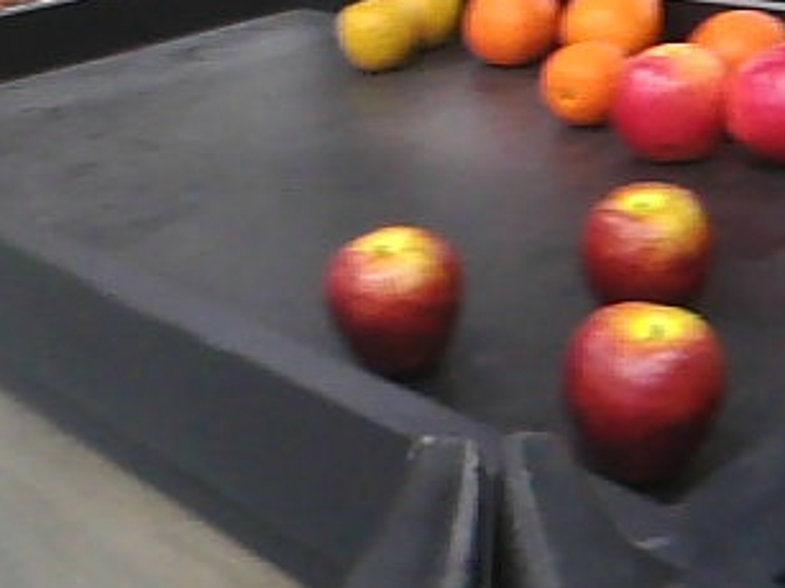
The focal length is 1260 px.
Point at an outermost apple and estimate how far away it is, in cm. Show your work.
Pixel: (397, 274)
Edges: (328, 301), (458, 301)
Size in the image = 458 - 328 = 130 px
Physical size ≈ 7.2 cm
Distance = focal length · physical size / size in the image = 1260 · 7.2 / 130 = 69.8 cm
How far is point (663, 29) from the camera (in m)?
1.267
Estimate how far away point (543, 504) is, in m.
0.102
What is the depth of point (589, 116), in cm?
110.4
